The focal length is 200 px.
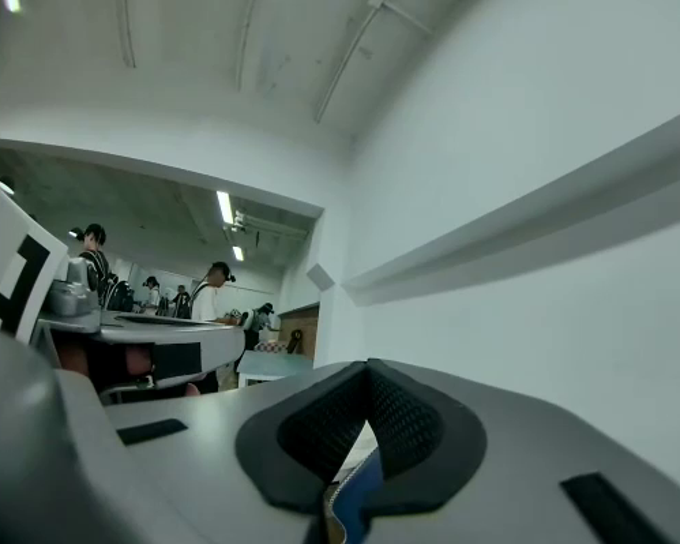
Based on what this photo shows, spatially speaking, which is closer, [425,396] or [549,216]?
[425,396]

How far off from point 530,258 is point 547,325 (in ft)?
0.695

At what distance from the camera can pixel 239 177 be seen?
4.889 ft

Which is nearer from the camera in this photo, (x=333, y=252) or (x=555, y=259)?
(x=555, y=259)

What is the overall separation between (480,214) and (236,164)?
1.759m

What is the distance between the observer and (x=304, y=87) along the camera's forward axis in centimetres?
164.5

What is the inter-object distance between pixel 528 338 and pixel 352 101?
221.6 centimetres

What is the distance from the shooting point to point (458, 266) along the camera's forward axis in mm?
743

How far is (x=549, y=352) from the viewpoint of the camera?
1.214 feet

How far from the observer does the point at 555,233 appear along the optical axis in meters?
0.404

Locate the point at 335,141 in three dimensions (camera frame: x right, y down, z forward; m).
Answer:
(-0.074, -1.328, 1.880)

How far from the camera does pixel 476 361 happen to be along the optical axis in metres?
0.584

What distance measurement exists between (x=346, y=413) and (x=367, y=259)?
1.115 m

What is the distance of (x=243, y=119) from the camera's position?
5.254ft

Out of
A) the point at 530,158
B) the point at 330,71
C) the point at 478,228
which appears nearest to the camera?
the point at 530,158

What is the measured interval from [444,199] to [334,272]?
1.001 meters

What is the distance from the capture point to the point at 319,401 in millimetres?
75

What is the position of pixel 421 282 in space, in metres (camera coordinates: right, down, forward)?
(0.388, 0.056, 0.931)

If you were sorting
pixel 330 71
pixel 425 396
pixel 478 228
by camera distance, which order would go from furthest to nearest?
1. pixel 330 71
2. pixel 478 228
3. pixel 425 396

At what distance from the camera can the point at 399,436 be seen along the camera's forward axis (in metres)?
0.076

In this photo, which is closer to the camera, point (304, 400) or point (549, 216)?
point (304, 400)

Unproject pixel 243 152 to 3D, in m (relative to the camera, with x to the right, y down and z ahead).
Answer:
(-0.849, -0.993, 1.541)

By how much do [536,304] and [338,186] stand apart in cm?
167.8
